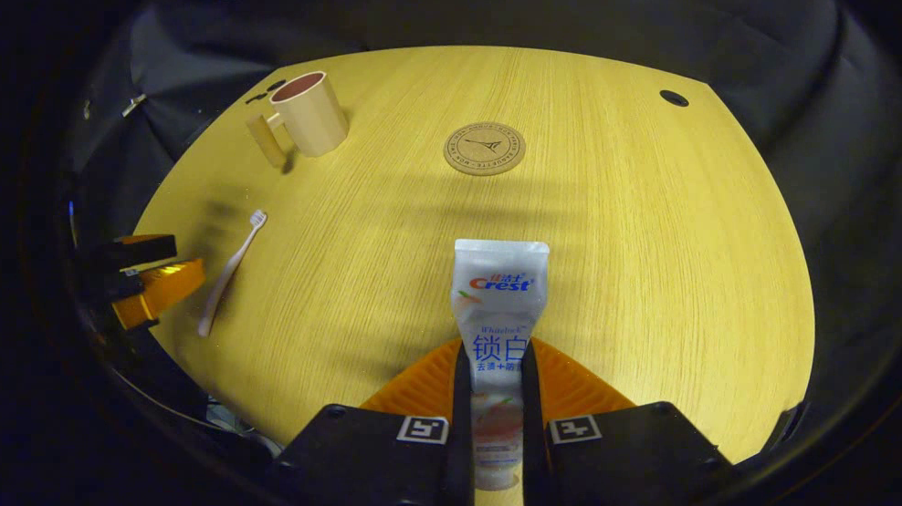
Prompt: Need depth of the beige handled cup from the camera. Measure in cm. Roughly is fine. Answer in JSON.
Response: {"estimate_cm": 28}

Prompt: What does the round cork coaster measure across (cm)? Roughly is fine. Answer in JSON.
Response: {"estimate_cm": 9}

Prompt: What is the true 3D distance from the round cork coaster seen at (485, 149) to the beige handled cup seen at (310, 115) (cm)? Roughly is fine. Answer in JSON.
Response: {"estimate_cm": 21}

